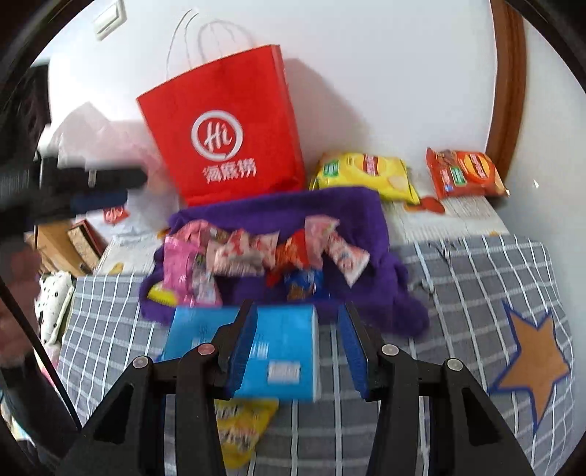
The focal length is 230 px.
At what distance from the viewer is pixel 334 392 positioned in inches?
7.51

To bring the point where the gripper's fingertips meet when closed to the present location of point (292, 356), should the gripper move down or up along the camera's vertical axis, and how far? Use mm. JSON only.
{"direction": "down", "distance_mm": 51}

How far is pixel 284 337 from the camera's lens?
0.598 ft

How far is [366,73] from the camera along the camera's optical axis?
0.301 meters

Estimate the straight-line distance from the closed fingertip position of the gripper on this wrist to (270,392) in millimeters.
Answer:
86

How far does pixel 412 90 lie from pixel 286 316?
0.445 m

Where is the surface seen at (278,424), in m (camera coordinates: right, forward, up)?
(-0.019, 0.175, -0.174)

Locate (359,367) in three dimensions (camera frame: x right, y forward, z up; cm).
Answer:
(2.4, 7.6, -4.5)

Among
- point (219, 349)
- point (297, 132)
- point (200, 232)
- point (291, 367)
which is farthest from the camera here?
point (297, 132)

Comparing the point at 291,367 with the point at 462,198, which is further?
the point at 462,198

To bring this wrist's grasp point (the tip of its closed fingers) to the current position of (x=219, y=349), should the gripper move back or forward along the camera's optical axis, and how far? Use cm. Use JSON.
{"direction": "back", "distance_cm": 5.1}

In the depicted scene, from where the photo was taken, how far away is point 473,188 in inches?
13.06

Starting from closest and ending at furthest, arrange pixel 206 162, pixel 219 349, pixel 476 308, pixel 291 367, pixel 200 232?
pixel 219 349
pixel 291 367
pixel 476 308
pixel 200 232
pixel 206 162

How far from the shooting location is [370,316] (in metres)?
0.218

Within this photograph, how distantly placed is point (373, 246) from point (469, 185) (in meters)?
0.278

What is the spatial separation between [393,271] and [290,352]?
13.9 cm

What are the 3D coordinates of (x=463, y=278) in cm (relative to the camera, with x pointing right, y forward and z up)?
(22.0, 24.0, -3.8)

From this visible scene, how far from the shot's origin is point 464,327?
0.651 ft

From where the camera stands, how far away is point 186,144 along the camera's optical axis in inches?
11.94

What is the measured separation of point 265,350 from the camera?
0.176 meters

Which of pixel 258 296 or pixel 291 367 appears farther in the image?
pixel 258 296

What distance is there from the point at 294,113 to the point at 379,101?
0.166 m

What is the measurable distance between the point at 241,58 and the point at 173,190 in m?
0.285

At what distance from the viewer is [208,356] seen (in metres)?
0.072

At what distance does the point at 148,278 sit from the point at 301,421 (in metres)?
0.275

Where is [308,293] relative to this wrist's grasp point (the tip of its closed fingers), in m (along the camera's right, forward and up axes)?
(0.011, 0.122, -0.013)

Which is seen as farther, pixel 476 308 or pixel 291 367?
pixel 476 308
